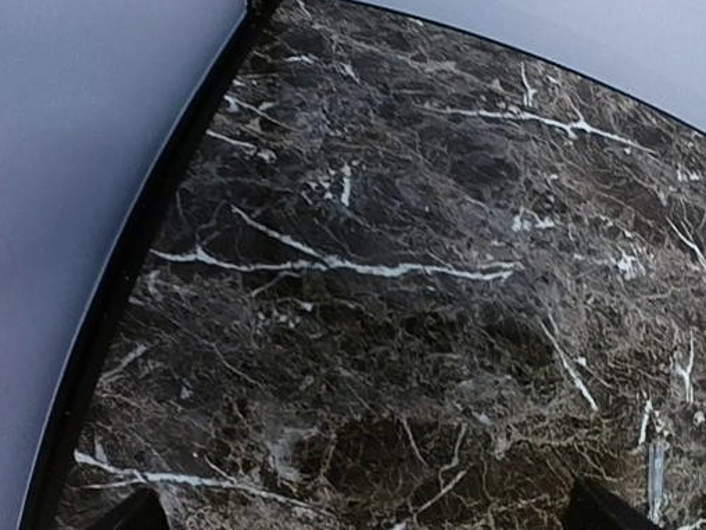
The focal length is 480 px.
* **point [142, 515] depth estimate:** 8.1 cm
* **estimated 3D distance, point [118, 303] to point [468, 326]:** 26.1 cm
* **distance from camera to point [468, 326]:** 34.8 cm
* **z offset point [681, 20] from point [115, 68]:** 11.9 cm
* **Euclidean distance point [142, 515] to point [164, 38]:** 35.5 cm
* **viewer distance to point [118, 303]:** 32.2 cm
